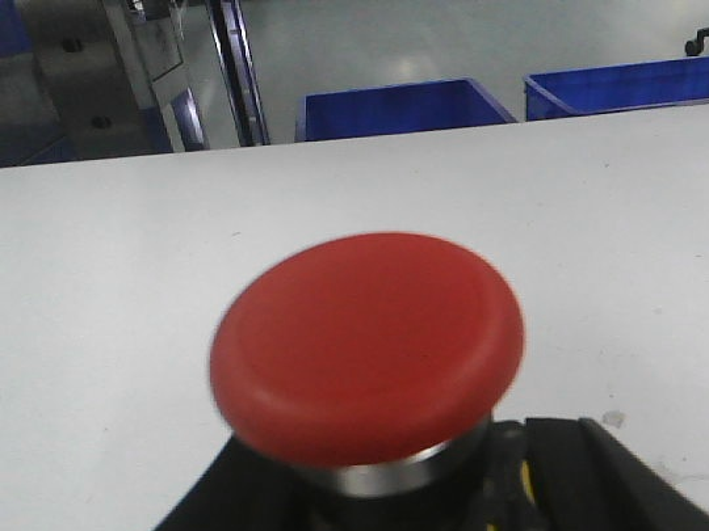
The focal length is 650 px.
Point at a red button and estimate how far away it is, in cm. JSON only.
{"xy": [372, 346], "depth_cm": 7.5}
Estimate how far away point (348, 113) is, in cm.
132.0
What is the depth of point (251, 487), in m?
0.09
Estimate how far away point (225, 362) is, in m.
0.08
